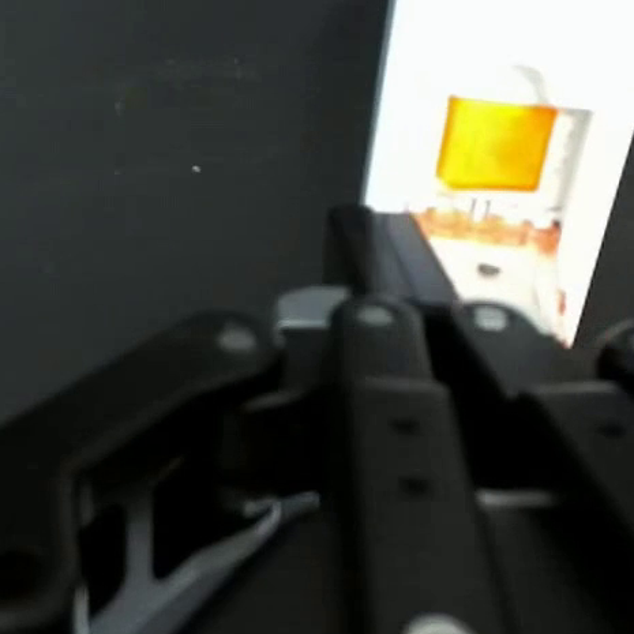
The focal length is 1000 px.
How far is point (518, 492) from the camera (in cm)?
10.1
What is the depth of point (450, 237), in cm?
21.5
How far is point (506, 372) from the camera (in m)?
0.114
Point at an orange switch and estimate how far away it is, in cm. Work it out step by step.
Pixel: (496, 142)
Edge pixels: (442, 142), (547, 152)
Span in the image = sqrt((547 - 442)^2 + (152 - 142)^2) = 105 px
Physical span: about 2.1 cm
Depth = focal length * physical span / span in the image = 1000 * 2.1 / 105 = 20.0 cm
